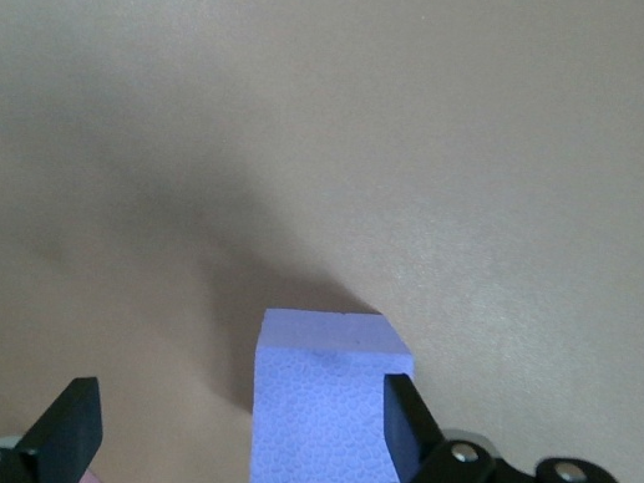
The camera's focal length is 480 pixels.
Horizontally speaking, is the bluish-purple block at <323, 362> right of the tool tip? yes
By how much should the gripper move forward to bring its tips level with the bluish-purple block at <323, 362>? Approximately 14 mm.
